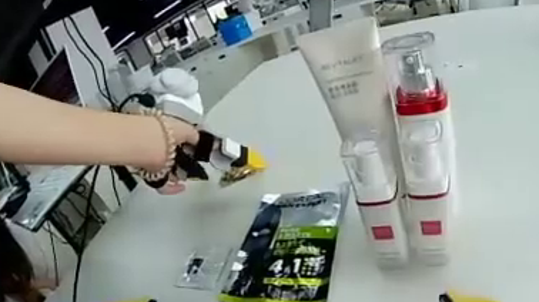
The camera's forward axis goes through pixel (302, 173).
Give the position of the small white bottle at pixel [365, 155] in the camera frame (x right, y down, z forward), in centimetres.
(4.1, -0.8, 17.8)
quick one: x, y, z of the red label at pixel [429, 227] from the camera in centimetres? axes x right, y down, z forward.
(9.1, 4.0, 19.0)
